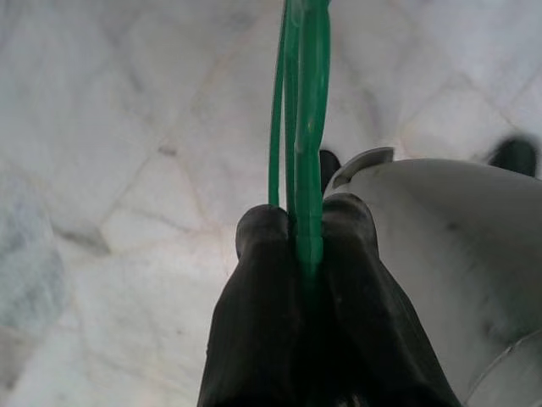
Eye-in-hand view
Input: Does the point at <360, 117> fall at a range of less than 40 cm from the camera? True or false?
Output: False
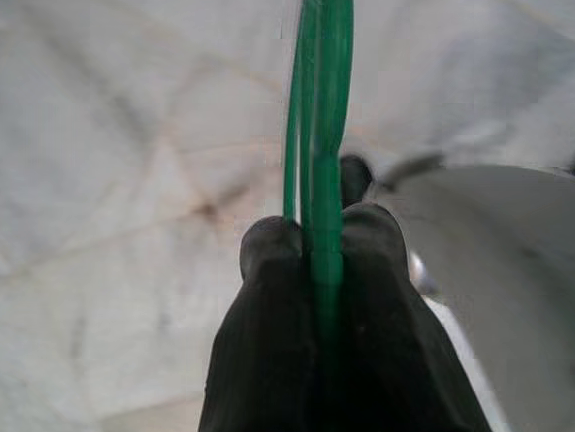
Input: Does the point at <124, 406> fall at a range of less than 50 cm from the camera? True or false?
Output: False
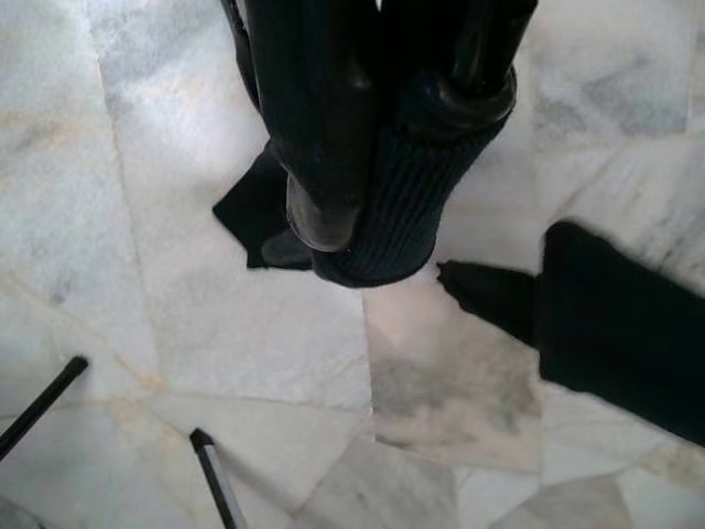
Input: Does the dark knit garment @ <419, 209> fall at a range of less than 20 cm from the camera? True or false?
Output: True
